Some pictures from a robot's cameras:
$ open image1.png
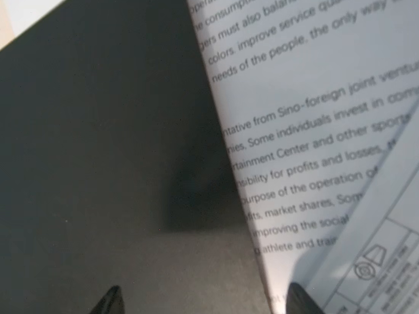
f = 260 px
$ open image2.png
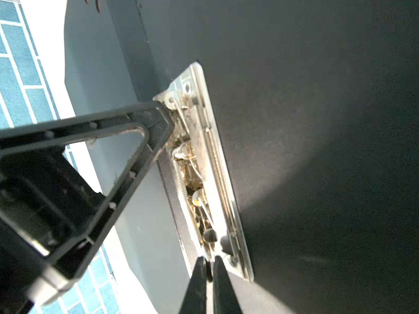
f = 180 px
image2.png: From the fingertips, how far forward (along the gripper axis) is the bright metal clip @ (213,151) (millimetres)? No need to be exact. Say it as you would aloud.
Fourteen millimetres
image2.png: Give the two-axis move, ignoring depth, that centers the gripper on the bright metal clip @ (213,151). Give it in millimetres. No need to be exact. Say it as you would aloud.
Right by four millimetres, up by fifty-five millimetres
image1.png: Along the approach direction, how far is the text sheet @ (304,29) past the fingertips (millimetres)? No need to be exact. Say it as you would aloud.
Twenty-eight millimetres
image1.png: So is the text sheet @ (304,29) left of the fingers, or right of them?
Right
